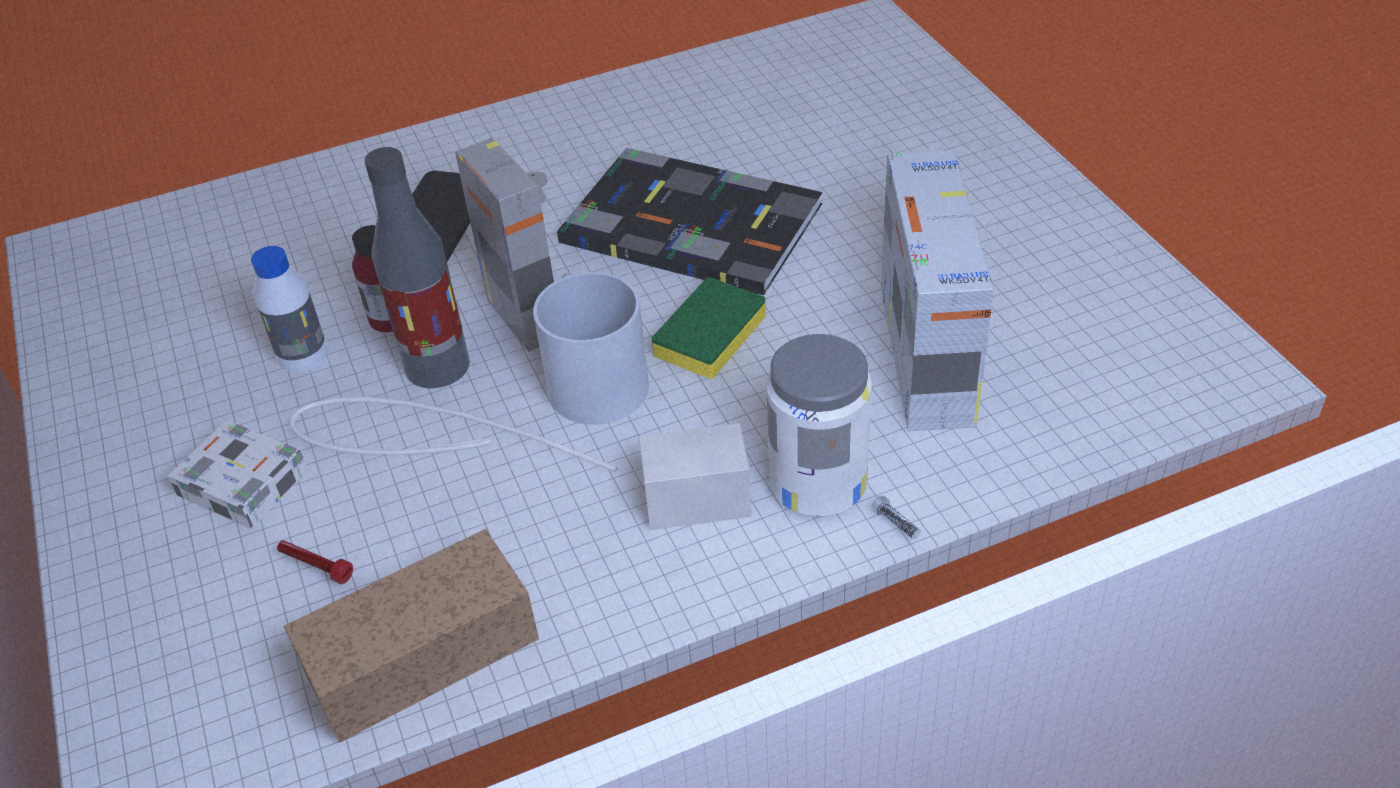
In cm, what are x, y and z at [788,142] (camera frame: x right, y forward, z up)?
(9.6, 149.0, 27.2)

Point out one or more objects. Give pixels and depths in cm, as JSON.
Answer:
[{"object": "bottle", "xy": [414, 279], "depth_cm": 115.8}, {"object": "mug", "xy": [596, 365], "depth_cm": 115.4}]

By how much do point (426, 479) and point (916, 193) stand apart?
0.48m

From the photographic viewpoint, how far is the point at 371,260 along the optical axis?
4.106 ft

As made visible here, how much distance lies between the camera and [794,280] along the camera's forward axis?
1326 mm

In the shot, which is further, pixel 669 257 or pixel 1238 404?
pixel 669 257

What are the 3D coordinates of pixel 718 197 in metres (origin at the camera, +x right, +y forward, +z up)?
(0.019, 1.402, 0.200)

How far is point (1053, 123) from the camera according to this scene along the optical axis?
2796 mm

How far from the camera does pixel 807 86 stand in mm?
1566

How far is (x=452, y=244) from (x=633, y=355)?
0.31 meters

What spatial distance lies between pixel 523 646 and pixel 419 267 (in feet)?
1.09

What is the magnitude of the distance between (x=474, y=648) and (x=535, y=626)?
1.95 inches

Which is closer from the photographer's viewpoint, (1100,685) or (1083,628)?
(1083,628)

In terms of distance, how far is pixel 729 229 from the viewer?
1.36 metres

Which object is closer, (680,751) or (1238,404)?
(680,751)

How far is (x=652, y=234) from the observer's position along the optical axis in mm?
1365

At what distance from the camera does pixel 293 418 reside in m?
1.22

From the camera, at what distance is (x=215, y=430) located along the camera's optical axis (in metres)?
1.19
